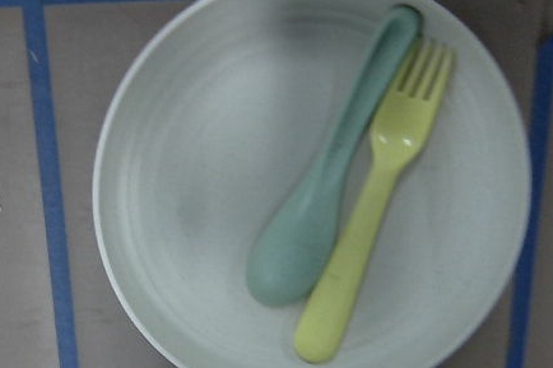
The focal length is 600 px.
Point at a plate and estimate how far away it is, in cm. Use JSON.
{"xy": [226, 107], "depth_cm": 28.7}
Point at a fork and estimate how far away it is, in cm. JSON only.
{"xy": [409, 105], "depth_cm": 26.9}
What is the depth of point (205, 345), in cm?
32.4
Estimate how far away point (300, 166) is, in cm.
29.6
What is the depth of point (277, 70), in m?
0.28
